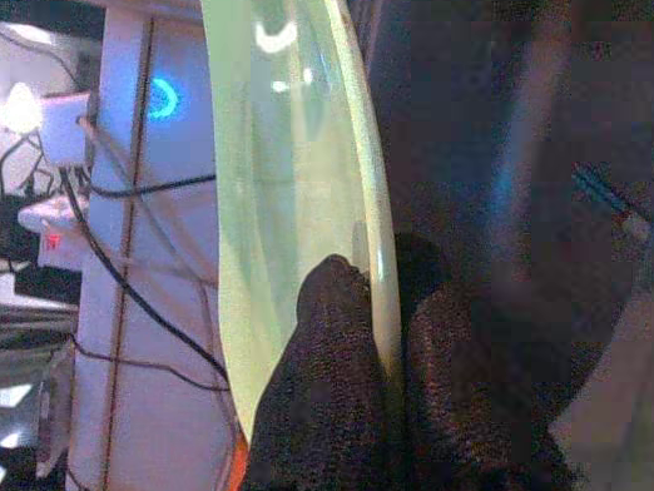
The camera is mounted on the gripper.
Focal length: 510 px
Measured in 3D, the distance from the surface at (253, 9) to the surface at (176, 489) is 0.58 m.
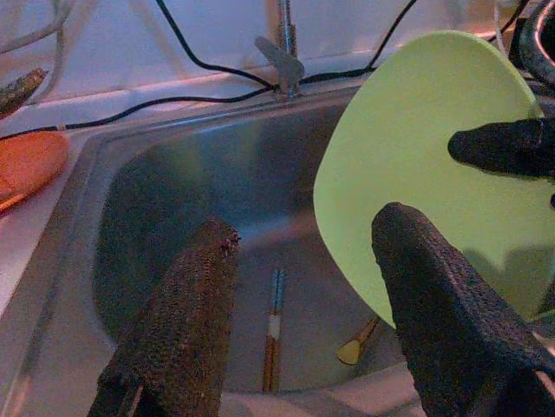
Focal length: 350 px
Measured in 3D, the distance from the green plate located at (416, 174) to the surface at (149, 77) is 0.37 m.
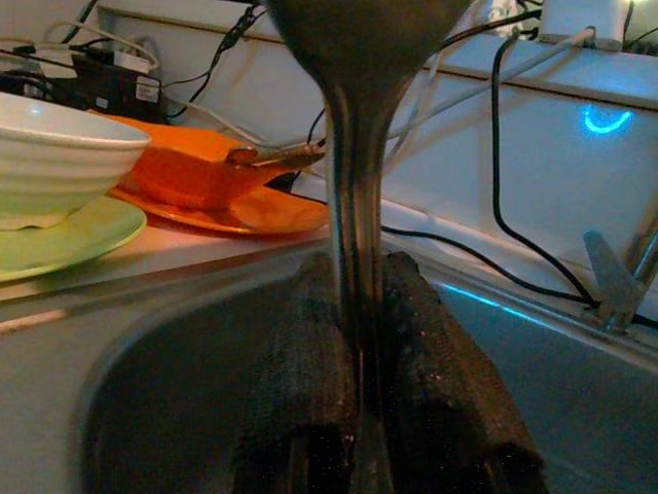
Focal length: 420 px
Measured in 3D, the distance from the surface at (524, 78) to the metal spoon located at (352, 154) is 0.42 m.
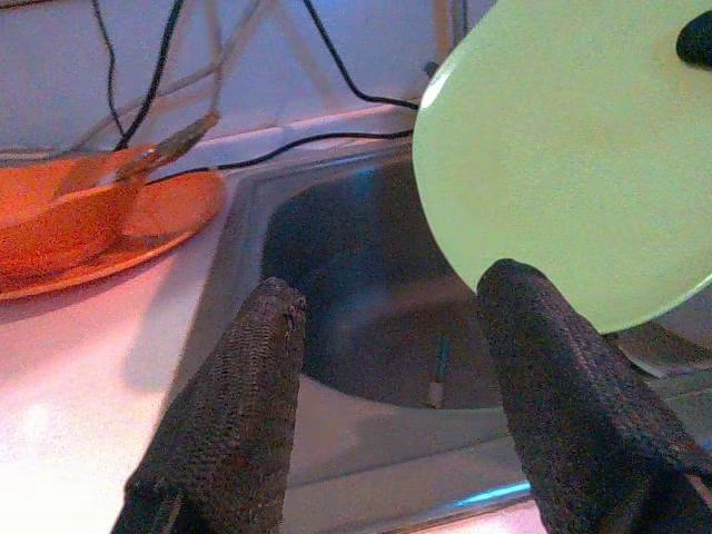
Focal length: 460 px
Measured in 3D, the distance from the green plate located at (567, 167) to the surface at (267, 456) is 0.23 m.
